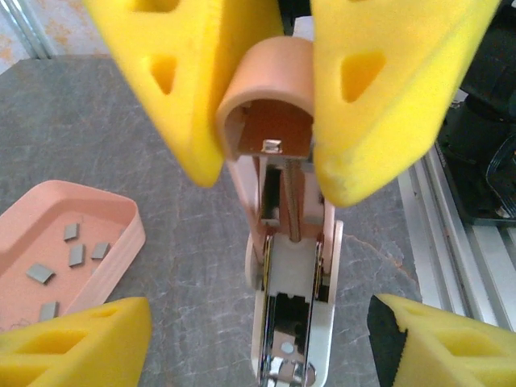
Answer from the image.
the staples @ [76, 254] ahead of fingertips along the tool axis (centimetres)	18
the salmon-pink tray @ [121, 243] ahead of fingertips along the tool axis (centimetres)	16
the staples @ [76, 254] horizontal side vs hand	left
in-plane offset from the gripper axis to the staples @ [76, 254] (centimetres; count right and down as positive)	[-18, 12]
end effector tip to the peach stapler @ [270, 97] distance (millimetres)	67
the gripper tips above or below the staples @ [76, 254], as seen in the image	below
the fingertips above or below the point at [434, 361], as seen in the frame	above
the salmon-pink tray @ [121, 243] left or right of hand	left
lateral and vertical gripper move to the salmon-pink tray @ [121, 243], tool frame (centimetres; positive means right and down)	[-12, 9]
